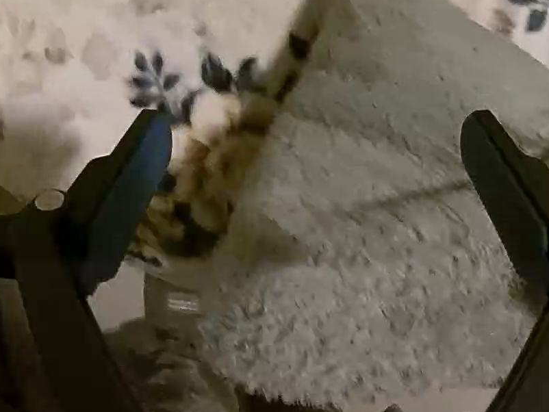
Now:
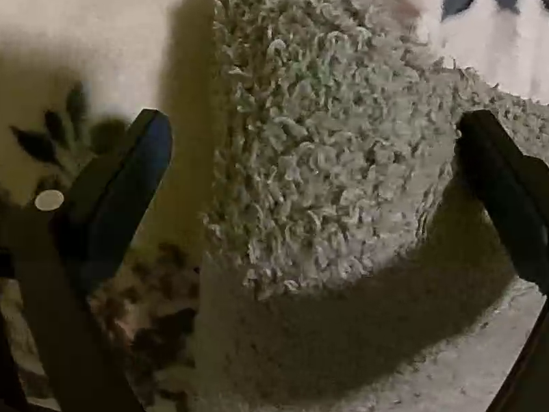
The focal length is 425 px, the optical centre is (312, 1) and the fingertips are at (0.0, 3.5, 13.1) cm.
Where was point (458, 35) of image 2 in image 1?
[532, 42]
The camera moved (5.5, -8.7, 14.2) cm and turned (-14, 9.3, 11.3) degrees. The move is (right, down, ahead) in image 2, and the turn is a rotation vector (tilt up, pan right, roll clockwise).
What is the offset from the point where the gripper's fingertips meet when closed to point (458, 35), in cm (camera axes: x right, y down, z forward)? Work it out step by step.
In image 1: (532, 42)
Lens distortion: large, but it has little effect on this depth
Corrected for the turn = (532, 42) rotated by (14, -9.3, -11.3) degrees = (447, -97)
Shift in y = -97 - 35 = -132 px
Pixels from centre = -97 - 1 = -98 px
Depth = (focal length * move down - pixels from centre * move ahead) / shift = (425 * (-8.7) - (-98) * 14.2) / (-132) = (-3697.5 - (-1391.6)) / (-132) = -2305.9 / (-132) = 17.5 cm
Right of the camera ≈ 6.3 cm
Down from the camera ≈ 1.5 cm
From the fingertips = (right, down, depth) - fingertips = (6.3, 1.5, 17.5) - (0.0, 3.5, 13.1) = (6.3, -2.0, 4.4) cm
Would closing now pinch that exact spot? no
